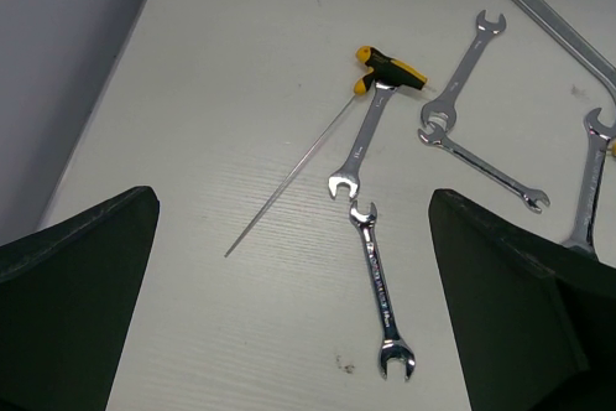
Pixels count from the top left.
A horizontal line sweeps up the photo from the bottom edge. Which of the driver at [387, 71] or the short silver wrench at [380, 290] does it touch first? The short silver wrench.
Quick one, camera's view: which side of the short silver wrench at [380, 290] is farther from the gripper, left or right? Right.
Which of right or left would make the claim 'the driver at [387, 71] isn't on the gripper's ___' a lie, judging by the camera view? Right.
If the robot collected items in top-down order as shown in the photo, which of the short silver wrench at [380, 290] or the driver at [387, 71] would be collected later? The short silver wrench.
